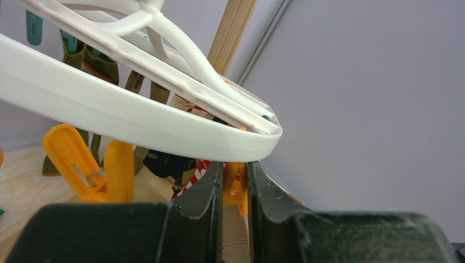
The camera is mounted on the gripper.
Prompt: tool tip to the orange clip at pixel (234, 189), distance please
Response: 0.017 m

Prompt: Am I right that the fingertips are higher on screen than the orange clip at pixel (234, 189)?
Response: yes

